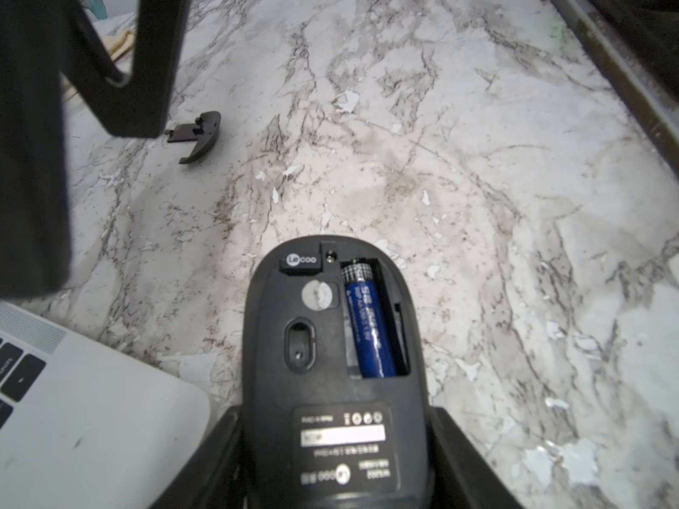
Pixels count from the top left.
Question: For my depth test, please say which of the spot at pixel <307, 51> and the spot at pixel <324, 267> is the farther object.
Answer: The spot at pixel <307, 51>.

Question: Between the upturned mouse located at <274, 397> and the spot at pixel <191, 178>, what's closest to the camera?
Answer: The upturned mouse located at <274, 397>.

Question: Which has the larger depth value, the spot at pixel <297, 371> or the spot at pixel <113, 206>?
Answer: The spot at pixel <113, 206>.

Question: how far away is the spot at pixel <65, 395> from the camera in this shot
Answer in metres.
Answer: Approx. 0.121 meters.

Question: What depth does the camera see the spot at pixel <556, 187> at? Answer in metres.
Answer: Approx. 0.139 meters.

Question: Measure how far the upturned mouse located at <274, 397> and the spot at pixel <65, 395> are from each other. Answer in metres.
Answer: Approx. 0.114 meters.

